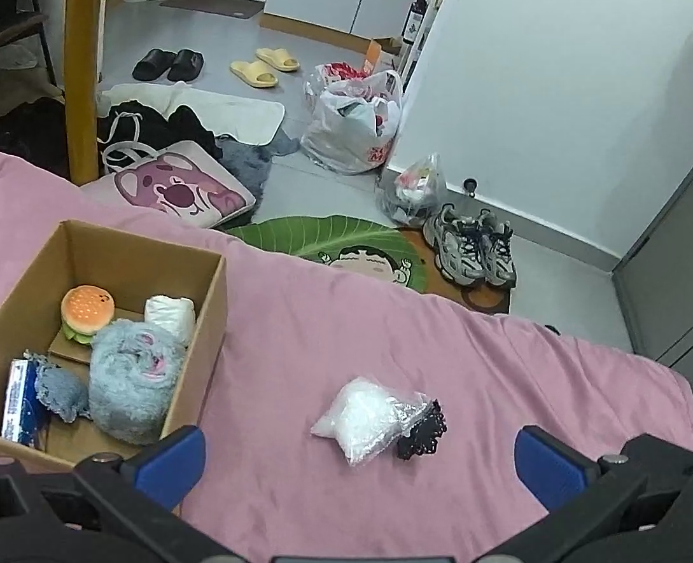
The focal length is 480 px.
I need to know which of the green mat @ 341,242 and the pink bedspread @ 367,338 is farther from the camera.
The green mat is further away.

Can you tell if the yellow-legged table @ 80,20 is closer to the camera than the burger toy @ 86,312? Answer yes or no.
no

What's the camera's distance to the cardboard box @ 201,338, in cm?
Roughly 30.7cm.

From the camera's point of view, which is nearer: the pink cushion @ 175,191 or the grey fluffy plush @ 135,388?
That's the grey fluffy plush.

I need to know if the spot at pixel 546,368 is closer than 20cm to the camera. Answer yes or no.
no

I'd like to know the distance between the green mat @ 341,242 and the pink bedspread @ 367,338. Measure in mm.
approx 770mm

